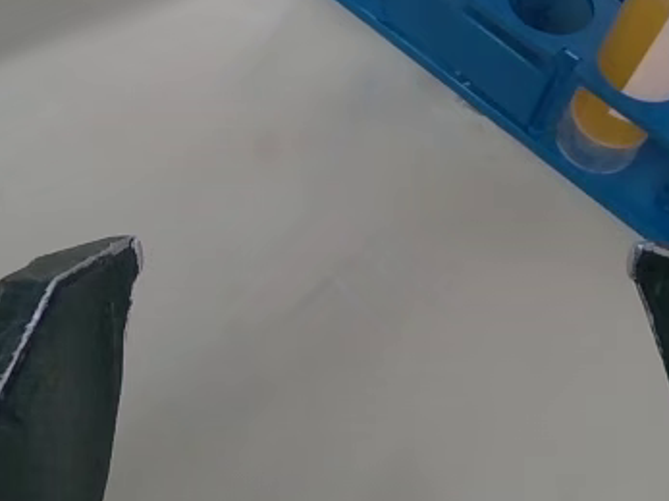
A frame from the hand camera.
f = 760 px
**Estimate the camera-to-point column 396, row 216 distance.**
0.253 m

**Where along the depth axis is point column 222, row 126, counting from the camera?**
0.260 m

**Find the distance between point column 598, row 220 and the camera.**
0.261 m

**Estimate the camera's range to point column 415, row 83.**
0.279 m

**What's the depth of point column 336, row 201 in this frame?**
0.252 m

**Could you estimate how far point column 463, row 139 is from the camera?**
0.270 m

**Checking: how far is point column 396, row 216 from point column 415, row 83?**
0.058 m

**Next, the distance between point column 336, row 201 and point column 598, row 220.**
0.090 m

